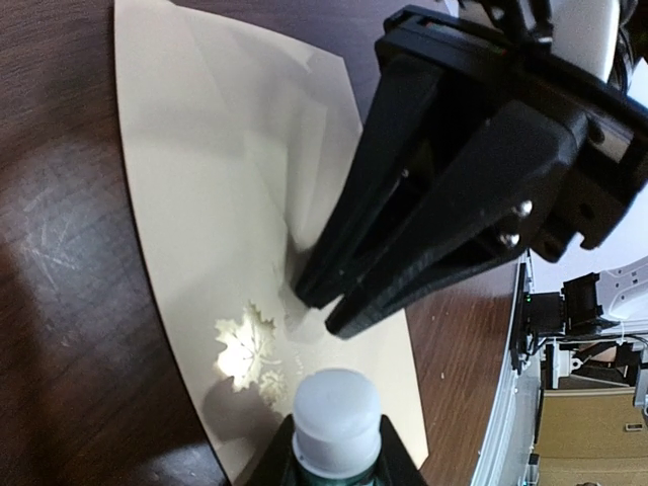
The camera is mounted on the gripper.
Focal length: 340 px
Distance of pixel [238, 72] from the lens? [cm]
9.6
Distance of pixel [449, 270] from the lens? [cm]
10.5
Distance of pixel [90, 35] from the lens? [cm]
5.8
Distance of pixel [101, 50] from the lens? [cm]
6.1
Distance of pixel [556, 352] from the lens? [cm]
113.7
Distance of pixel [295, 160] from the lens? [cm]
11.3
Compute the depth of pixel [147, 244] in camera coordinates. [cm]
7.1
